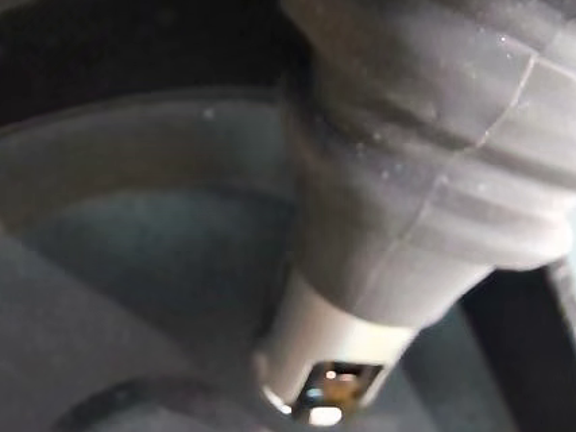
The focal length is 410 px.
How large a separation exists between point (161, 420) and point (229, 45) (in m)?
0.088

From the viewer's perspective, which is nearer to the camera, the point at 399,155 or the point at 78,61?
the point at 399,155

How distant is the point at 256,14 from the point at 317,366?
0.074m

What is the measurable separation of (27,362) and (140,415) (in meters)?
0.027

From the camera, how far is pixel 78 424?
89 mm

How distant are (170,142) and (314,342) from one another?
0.059 m

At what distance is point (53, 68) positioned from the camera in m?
0.083

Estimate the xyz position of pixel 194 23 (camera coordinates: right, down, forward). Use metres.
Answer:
(-0.019, -0.039, 0.086)

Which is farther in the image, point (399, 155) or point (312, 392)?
point (312, 392)

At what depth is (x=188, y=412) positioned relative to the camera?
0.093m

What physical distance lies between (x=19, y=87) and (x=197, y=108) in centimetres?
3.7

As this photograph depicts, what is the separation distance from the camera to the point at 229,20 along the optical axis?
0.089 metres

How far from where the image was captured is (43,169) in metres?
0.093

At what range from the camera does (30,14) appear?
71mm

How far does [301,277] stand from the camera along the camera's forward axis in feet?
0.247

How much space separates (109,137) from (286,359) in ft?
0.215

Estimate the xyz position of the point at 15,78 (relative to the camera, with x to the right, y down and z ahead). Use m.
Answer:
(-0.053, -0.026, 0.081)

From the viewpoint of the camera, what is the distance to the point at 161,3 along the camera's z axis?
0.260 feet

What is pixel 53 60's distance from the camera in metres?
0.081

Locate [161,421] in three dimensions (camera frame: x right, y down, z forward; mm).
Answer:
(-29, 48, 92)
